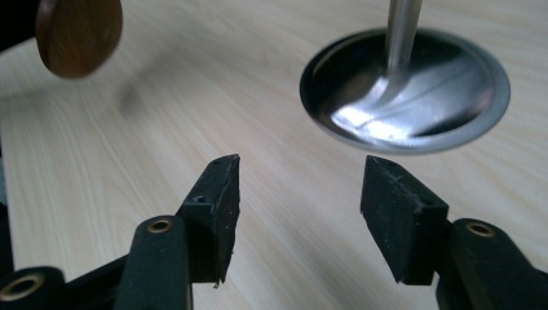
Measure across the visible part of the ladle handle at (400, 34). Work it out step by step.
Actual size ≈ 1.8 cm
Edge pixels: (386, 32), (413, 36)
Size in the image = √((413 - 386)² + (36 - 32)²) = 27 px
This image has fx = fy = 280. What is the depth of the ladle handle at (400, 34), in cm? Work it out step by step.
Distance = focal length × actual size / size in the image = 280 × 1.8 / 27 = 18.7 cm
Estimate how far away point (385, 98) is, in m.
0.20
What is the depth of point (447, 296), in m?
0.07
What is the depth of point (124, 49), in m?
0.34
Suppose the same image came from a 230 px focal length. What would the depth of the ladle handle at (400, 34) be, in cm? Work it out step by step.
Distance = focal length × actual size / size in the image = 230 × 1.8 / 27 = 15.3 cm
